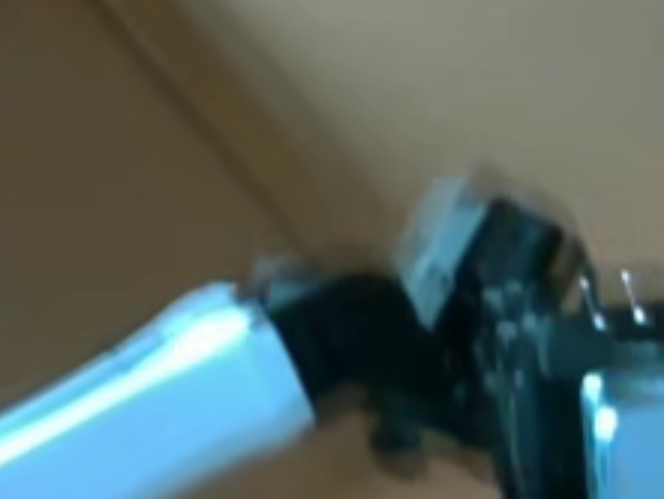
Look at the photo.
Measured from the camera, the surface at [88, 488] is 0.376 m away.
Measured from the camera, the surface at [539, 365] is 0.361 m away.
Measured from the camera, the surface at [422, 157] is 1.028 m away.
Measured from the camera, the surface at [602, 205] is 0.916 m away.
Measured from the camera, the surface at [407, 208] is 1.118 m away.
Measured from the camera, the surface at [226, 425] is 0.396 m away.
